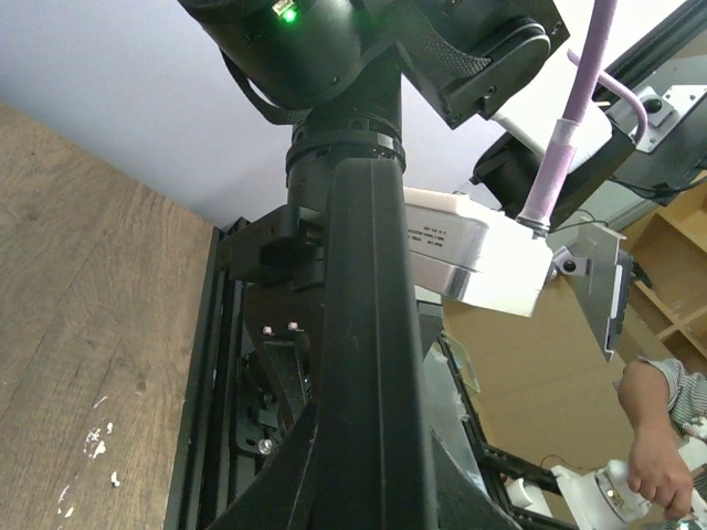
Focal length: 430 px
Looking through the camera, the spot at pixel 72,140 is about 61 cm away.
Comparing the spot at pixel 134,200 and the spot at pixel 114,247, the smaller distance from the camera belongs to the spot at pixel 114,247.
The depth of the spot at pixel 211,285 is 58 cm.
